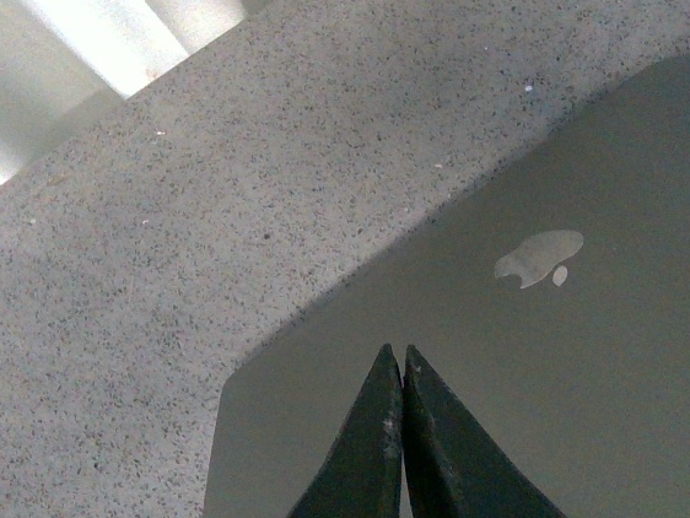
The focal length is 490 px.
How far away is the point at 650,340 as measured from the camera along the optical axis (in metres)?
0.228

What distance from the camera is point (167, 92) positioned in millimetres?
359

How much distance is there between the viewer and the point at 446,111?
1.006ft

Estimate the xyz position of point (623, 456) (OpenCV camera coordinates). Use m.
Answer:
(0.123, 0.087, 0.214)

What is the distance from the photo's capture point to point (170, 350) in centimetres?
29.4

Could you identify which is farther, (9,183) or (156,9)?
(9,183)

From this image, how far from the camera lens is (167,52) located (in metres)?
0.350

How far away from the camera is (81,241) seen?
1.092 feet

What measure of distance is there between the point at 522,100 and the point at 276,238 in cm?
17.2

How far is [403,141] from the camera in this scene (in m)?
0.306

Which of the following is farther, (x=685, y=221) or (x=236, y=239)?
(x=236, y=239)

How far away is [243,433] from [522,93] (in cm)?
25.8

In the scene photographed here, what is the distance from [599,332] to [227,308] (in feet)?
0.666

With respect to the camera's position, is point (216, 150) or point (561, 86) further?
point (216, 150)

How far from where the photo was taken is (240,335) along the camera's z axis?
28.8cm

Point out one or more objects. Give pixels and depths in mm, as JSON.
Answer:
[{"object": "pale logo", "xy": [539, 258], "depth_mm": 258}]

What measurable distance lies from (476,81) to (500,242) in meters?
0.112

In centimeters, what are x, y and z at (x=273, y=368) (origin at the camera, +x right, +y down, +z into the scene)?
(-4.0, 6.1, 27.2)
